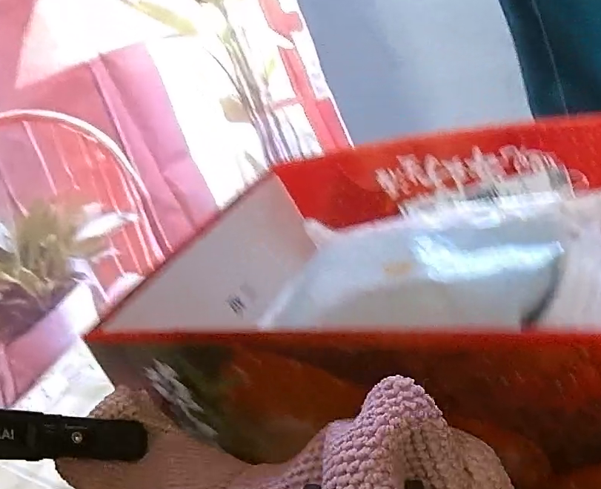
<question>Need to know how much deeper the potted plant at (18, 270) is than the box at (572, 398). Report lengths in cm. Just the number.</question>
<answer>46.0</answer>
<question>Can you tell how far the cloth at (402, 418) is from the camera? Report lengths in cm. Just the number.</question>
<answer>13.0</answer>
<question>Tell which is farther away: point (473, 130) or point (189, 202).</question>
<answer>point (189, 202)</answer>
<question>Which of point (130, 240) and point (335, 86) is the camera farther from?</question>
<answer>point (335, 86)</answer>
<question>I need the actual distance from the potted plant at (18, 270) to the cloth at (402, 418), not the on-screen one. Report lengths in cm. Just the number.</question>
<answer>61.4</answer>
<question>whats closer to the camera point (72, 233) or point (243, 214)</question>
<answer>point (243, 214)</answer>
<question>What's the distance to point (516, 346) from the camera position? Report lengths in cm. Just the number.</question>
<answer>16.0</answer>
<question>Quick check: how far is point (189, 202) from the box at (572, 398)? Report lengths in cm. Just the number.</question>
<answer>73.7</answer>
